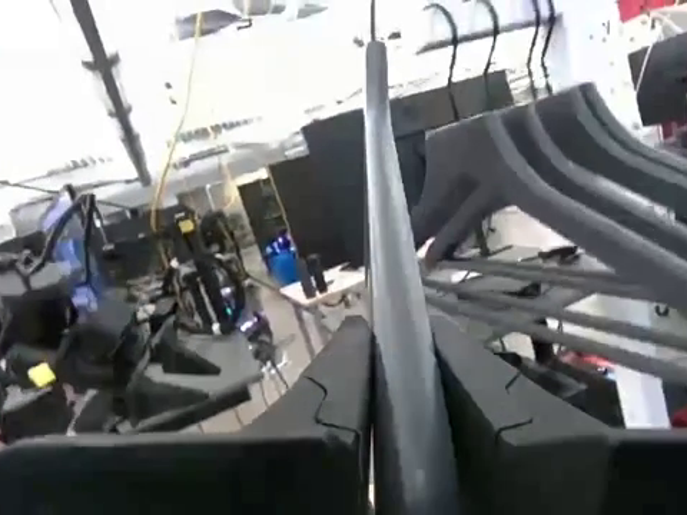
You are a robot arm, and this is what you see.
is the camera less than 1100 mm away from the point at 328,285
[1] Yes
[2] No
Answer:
[2]
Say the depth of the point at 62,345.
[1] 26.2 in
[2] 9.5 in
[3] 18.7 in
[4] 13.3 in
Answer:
[3]
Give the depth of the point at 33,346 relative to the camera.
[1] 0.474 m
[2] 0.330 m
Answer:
[1]
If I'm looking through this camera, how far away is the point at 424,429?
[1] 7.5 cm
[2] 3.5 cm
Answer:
[1]
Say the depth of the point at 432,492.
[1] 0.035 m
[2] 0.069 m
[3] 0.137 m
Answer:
[2]
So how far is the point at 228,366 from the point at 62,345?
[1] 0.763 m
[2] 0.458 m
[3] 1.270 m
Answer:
[1]
